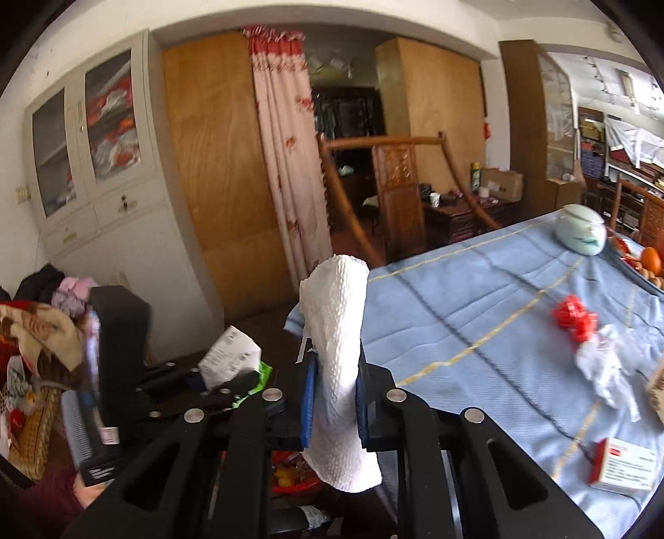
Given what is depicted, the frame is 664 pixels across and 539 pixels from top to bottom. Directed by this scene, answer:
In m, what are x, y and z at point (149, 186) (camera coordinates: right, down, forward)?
(-0.811, -0.422, 0.848)

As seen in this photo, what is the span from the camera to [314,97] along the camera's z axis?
2998 millimetres

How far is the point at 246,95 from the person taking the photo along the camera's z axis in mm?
1141

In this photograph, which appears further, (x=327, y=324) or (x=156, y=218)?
(x=156, y=218)

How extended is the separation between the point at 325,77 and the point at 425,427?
354.3 centimetres

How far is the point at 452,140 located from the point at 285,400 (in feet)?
7.973

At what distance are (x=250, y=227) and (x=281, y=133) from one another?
0.625 meters

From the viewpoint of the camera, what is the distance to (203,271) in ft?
4.517

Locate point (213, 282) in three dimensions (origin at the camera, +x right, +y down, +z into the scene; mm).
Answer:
(-799, 1, 1561)

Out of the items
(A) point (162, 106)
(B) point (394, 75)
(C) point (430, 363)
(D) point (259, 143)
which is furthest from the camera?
(B) point (394, 75)

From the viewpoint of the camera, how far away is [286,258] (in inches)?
67.81

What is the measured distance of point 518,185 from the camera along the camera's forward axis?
172.4 centimetres

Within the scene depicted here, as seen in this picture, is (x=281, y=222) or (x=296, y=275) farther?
(x=296, y=275)

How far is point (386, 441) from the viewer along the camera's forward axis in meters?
0.062

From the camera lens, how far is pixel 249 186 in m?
1.426

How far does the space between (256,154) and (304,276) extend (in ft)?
2.956

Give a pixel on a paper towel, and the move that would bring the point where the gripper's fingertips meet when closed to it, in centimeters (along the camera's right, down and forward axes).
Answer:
[338,356], offset (0.1, -1.0, -4.1)

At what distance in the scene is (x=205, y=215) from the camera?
139.0 cm
